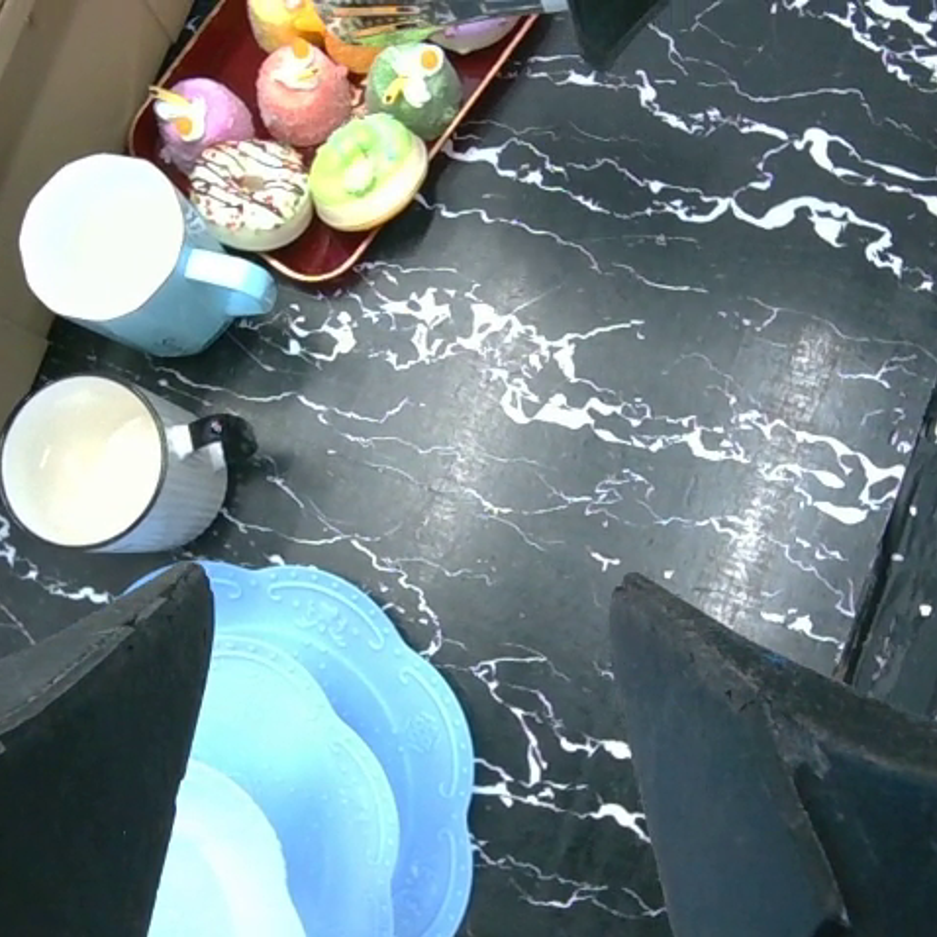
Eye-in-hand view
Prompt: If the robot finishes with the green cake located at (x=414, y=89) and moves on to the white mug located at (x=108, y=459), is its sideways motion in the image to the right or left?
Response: Left

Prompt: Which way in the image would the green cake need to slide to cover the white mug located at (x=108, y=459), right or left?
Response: Left

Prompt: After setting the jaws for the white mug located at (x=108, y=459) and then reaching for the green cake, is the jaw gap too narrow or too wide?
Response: Too wide

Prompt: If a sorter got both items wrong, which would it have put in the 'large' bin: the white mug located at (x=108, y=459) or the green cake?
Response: The green cake

